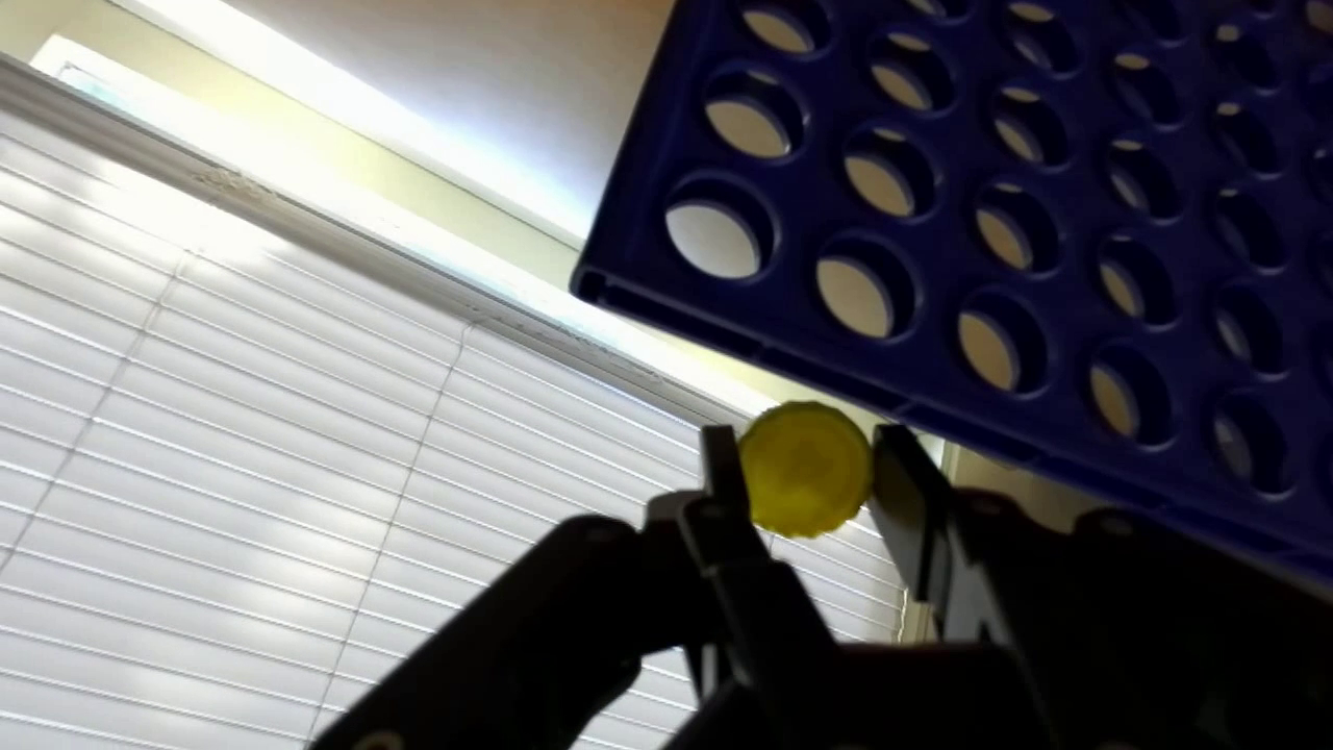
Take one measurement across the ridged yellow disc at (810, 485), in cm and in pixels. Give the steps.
Real size ≈ 2.8 cm
Opposite edges: (795, 401), (819, 535)
Size in the image = sqrt((819 - 795)^2 + (535 - 401)^2) = 136 px
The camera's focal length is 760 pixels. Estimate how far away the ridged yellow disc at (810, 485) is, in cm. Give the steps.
Distance from the camera = focal length * real size / size in the image = 760 * 2.8 / 136 = 15.6 cm
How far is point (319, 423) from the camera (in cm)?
54.4
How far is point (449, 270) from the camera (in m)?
0.61
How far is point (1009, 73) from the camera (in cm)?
19.2
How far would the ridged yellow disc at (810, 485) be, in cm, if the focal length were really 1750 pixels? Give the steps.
Distance from the camera = focal length * real size / size in the image = 1750 * 2.8 / 136 = 36.0 cm
